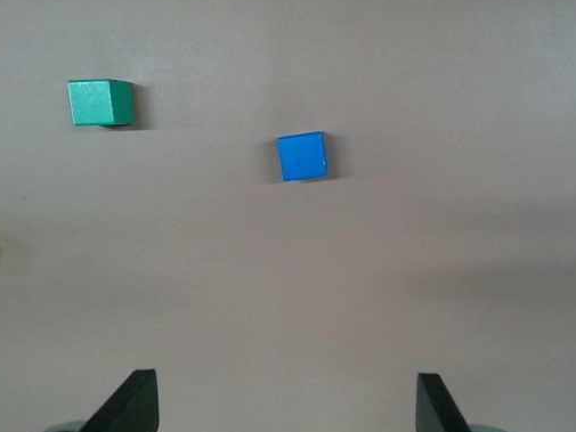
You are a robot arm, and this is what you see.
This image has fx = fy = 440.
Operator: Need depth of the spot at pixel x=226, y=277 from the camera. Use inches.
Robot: The spot at pixel x=226, y=277 sits about 23.3 in away.
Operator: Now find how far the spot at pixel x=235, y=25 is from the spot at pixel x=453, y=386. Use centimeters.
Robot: It's about 54.7 cm.
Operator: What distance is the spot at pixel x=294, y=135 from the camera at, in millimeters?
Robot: The spot at pixel x=294, y=135 sits about 540 mm away.
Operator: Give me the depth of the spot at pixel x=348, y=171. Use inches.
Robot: Its depth is about 21.4 in.
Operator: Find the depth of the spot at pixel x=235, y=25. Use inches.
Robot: That's 20.6 in.
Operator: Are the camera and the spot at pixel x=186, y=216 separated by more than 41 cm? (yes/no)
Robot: yes
